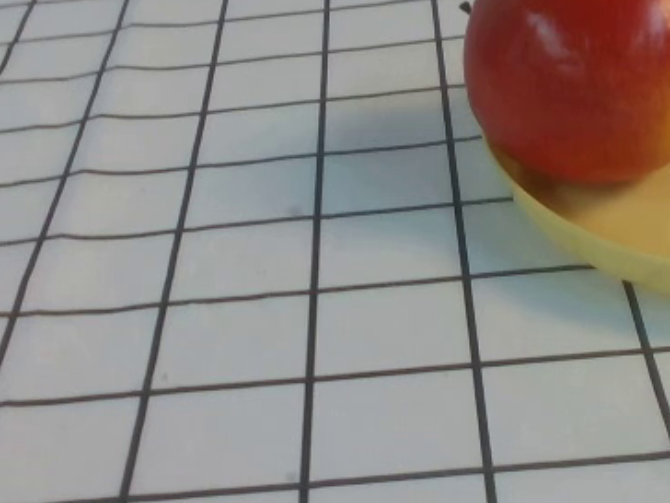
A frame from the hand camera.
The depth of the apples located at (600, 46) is 32.2 cm.
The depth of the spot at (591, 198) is 36.2 cm.
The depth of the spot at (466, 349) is 32.2 cm.
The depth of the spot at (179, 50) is 49.5 cm.
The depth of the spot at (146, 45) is 50.5 cm.
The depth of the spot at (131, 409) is 32.4 cm.
